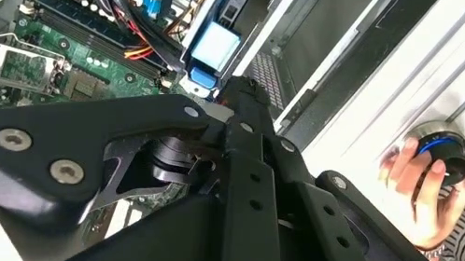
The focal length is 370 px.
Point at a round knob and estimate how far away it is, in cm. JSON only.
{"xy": [443, 153], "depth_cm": 40.8}
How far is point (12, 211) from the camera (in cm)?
6.6
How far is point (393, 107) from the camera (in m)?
0.430
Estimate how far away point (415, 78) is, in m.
0.410
